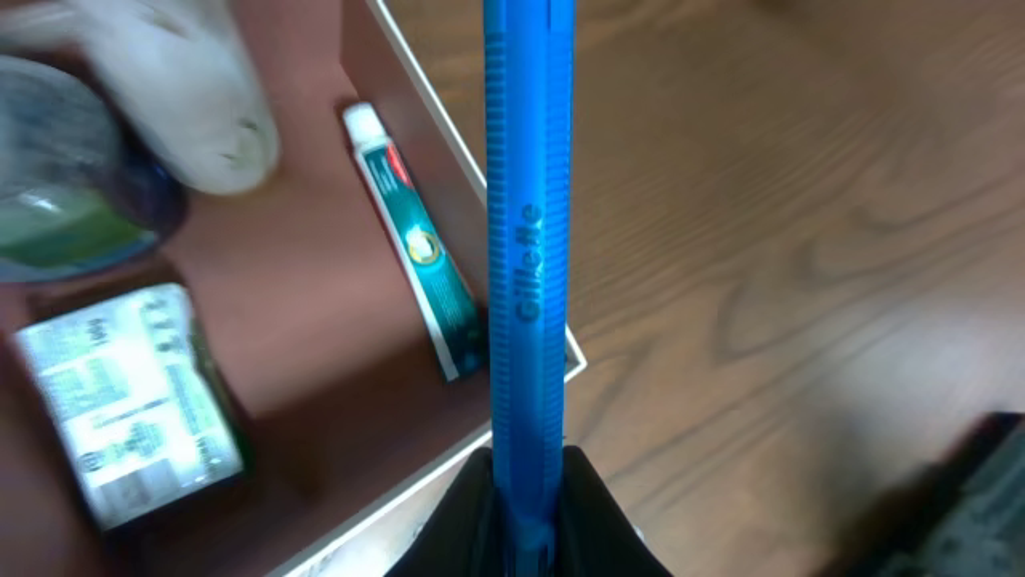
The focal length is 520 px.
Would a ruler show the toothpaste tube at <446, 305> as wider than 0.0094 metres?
yes

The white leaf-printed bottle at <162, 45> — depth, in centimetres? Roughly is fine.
13 centimetres

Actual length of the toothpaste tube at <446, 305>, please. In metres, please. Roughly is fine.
0.15 metres

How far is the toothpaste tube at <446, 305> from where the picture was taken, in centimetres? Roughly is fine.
27 centimetres

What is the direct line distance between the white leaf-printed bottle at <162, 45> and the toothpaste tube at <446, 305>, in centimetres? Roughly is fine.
16 centimetres

